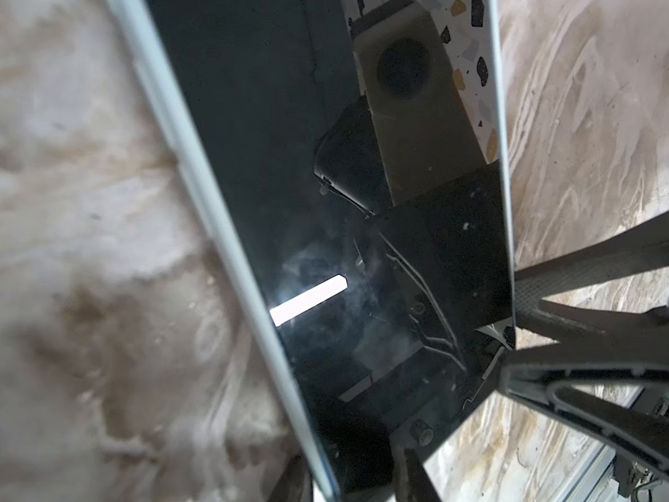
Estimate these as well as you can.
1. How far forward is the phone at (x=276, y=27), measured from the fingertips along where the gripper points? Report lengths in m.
0.018
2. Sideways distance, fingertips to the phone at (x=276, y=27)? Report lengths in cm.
left 1.3
